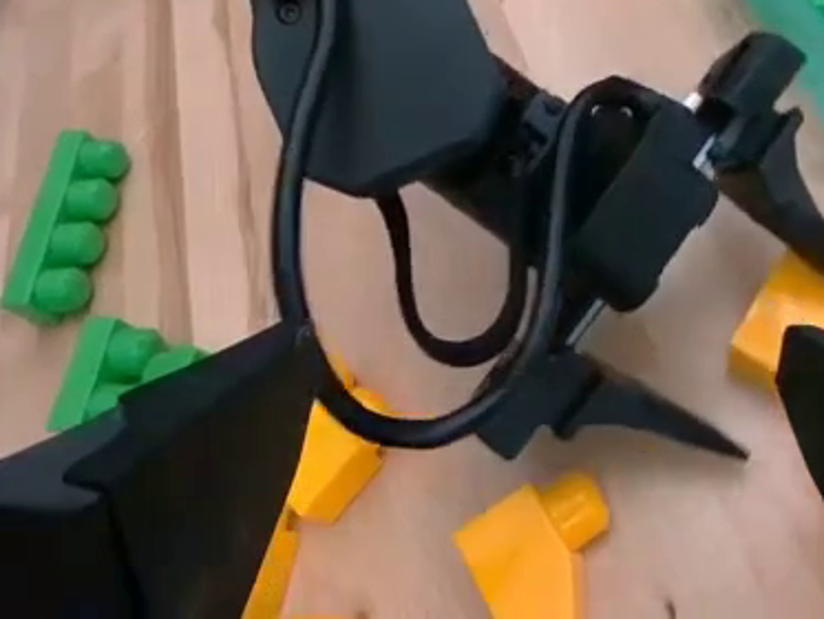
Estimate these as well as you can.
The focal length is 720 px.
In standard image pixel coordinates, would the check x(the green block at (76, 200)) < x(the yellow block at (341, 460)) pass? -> yes
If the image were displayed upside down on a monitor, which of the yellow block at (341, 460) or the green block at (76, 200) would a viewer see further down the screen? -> the green block
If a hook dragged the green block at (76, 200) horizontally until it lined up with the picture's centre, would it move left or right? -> right
